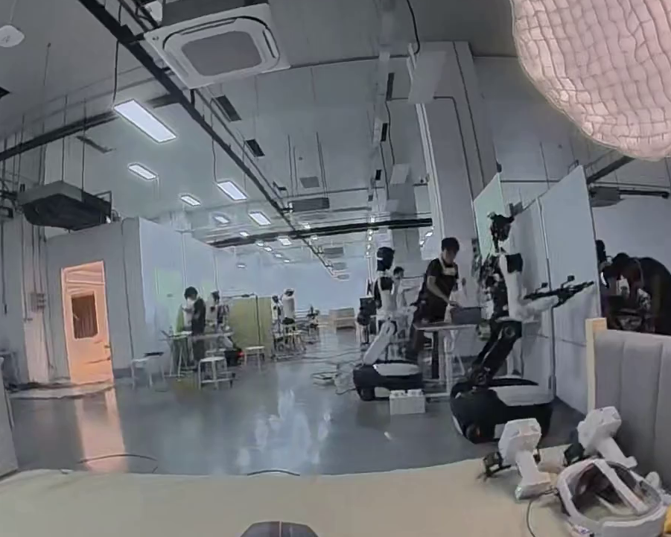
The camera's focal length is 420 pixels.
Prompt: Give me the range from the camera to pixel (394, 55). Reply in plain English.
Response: The depth of pixel (394, 55) is 653 cm.

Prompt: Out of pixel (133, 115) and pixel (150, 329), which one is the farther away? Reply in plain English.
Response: Comparing pixel (133, 115) with pixel (150, 329), the object at greater depth is pixel (150, 329).

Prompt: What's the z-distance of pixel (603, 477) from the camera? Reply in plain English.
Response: Seen from the camera, pixel (603, 477) lies at a depth of 75 cm.

